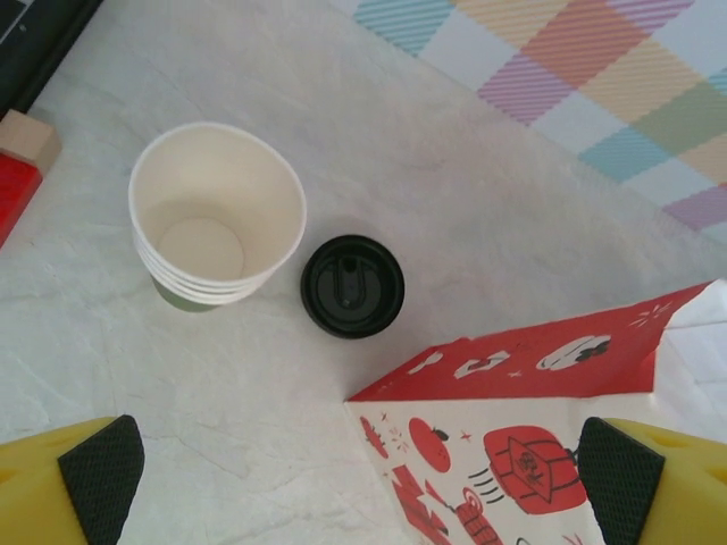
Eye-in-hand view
Seen from the camera, does the checkerboard at (619, 80) appear farther or closer than the tan block at (28, 141)?
Farther
The gripper's maximum opening is 40 mm. Is the black lid too wide to go between the fingers? (yes/no)
Yes
Pretend the robot grabs the red block at (21, 178) and brings it to the checkerboard at (619, 80). Does the gripper carry it left or right in the frame?
Right
